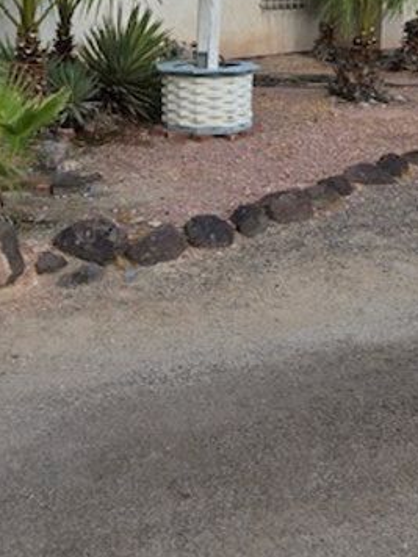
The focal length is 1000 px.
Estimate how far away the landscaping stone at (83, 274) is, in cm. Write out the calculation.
Endpoints: (59, 286), (101, 266)
Physical size ≈ 26.8 cm
Size in the image = √((101 − 59)² + (286 − 266)²) = 47 px
Depth = focal length × physical size / size in the image = 1000 × 26.8 / 47 = 570.2 cm
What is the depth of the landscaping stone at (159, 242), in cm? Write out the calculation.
Endpoints: (126, 258), (184, 235)
Physical size ≈ 37.4 cm
Size in the image = √((184 − 126)² + (258 − 235)²) = 62 px
Depth = focal length × physical size / size in the image = 1000 × 37.4 / 62 = 603.2 cm
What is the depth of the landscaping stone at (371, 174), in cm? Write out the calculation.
Endpoints: (346, 176), (389, 173)
Physical size ≈ 33.7 cm
Size in the image = √((389 − 346)² + (176 − 173)²) = 43 px
Depth = focal length × physical size / size in the image = 1000 × 33.7 / 43 = 783.7 cm
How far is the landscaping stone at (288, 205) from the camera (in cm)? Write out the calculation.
Endpoints: (263, 207), (313, 207)
Physical size ≈ 33.9 cm
Size in the image = 313 − 263 = 50 px
Depth = focal length × physical size / size in the image = 1000 × 33.9 / 50 = 678.0 cm
